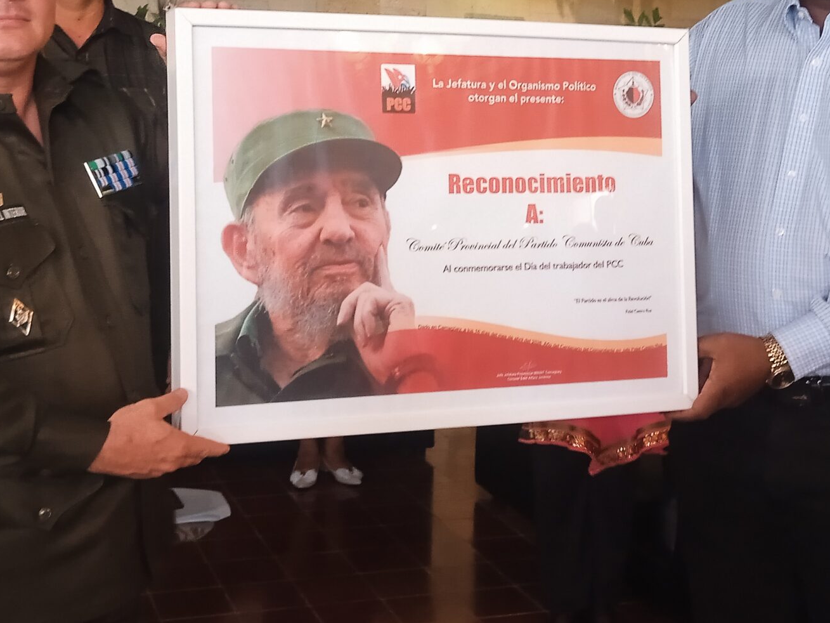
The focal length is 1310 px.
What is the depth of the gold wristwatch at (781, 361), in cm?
172.0
